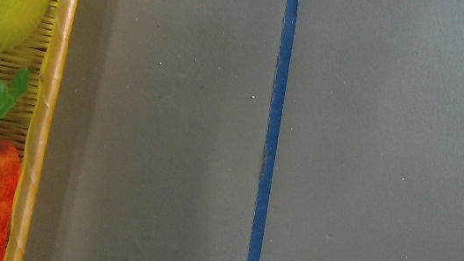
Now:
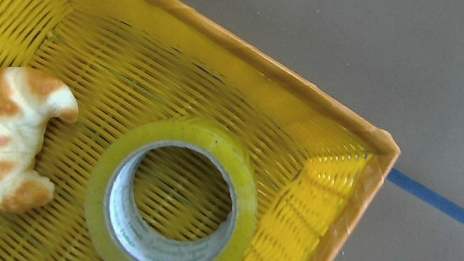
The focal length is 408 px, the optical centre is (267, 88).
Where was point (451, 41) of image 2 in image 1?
out of view
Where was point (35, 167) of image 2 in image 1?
out of view
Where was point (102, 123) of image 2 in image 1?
out of view
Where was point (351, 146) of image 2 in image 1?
out of view
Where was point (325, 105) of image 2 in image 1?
out of view
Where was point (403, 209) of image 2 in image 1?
out of view
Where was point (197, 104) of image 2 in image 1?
out of view
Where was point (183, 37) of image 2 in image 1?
out of view
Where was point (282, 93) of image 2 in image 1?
out of view
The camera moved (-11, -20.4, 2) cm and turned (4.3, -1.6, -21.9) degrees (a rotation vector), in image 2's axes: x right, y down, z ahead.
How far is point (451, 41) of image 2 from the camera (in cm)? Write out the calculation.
Match in image 1: out of view, so can't triangulate
Estimated depth: about 31.4 cm
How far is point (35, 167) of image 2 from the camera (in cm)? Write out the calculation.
Match in image 1: out of view, so can't triangulate
Estimated depth: about 30.5 cm
